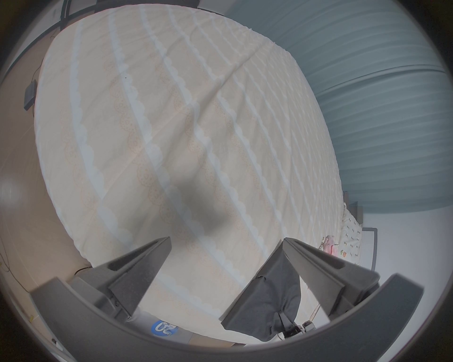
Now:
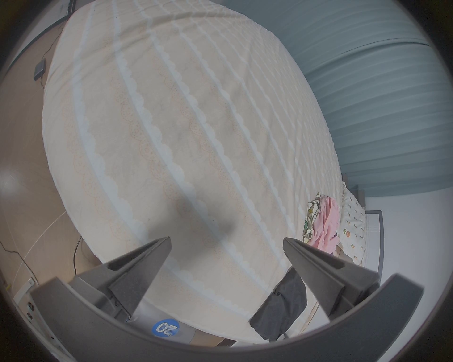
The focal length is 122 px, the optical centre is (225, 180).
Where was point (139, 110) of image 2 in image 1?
[231, 272]
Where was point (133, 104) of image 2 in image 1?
[227, 269]
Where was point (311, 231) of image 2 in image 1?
hidden
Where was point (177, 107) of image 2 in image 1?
[252, 254]
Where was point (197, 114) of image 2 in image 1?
[263, 250]
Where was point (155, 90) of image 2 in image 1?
[238, 249]
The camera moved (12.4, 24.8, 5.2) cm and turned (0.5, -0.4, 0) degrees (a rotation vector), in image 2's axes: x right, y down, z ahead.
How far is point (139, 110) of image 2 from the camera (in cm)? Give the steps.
Same point in image 1: (231, 272)
Lens distortion: too large to triangulate
Estimated depth ~ 12.4 cm
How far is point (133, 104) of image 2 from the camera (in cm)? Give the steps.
Same point in image 1: (227, 269)
Lens distortion: too large to triangulate
Estimated depth ~ 12.0 cm
